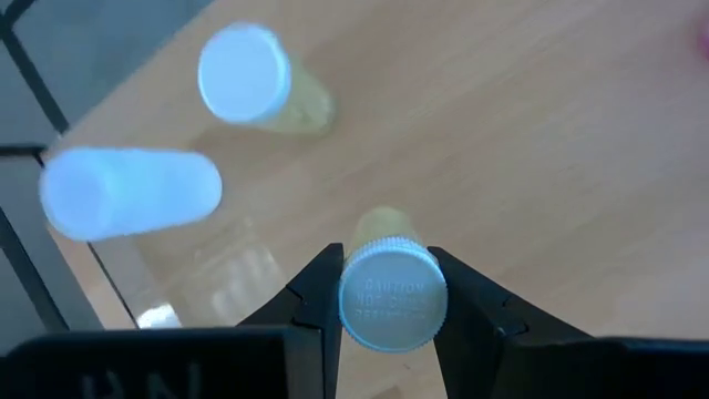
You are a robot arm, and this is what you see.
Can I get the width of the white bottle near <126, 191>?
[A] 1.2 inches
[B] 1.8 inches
[A] 1.2 inches
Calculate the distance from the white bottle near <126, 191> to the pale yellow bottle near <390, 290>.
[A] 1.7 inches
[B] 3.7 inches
[B] 3.7 inches
